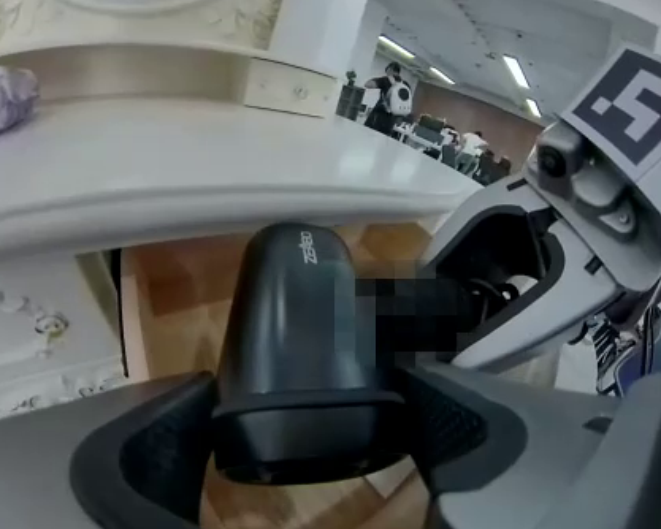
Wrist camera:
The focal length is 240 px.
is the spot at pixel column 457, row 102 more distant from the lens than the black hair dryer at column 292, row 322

yes

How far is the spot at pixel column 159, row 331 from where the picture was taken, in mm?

The spot at pixel column 159, row 331 sits about 167 mm away.

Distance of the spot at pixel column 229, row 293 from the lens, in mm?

It's about 222 mm away.

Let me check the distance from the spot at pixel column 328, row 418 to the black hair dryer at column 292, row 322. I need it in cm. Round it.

Straight line: 4 cm.

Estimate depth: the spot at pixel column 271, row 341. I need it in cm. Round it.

I'd say 10 cm.

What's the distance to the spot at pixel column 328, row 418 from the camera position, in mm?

The camera is 77 mm from the spot at pixel column 328, row 418.

